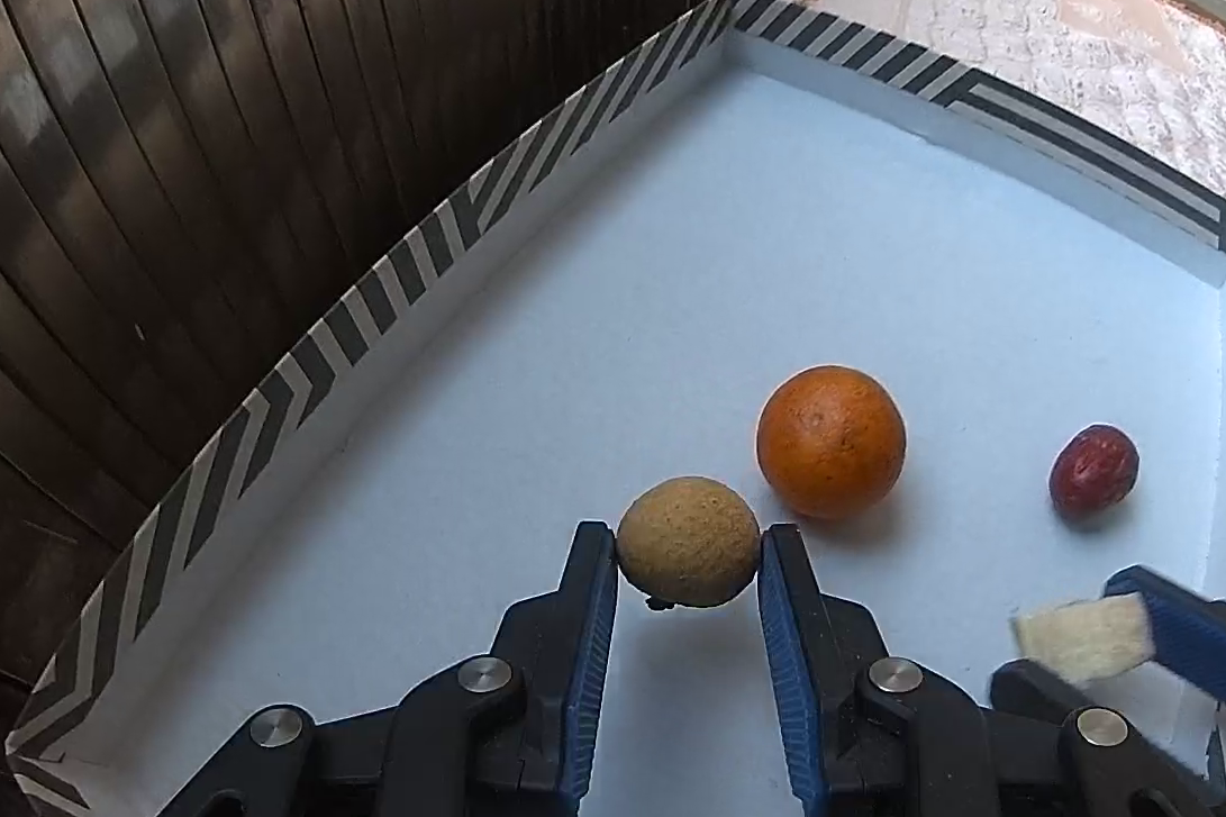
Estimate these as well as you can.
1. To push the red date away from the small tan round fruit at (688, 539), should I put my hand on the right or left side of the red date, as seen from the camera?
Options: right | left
left
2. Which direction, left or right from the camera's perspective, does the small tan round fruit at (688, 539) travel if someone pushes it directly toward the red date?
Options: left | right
right
